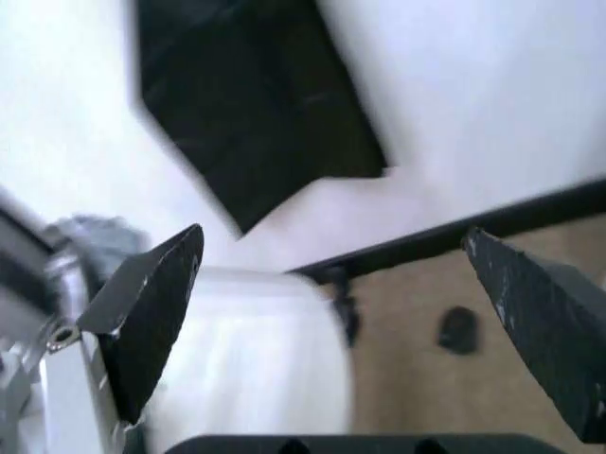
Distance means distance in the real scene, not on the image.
The spot at pixel x=353, y=352 lies at a distance from the spot at pixel x=68, y=242 of about 18.7 inches.
The z-distance from the camera to the spot at pixel x=158, y=237 is 28.9 inches.
Taking depth into account, the spot at pixel x=71, y=278 and the spot at pixel x=71, y=236 are 1.1 inches apart.
Measured from the camera, the spot at pixel x=73, y=267 is 8.4 inches away.
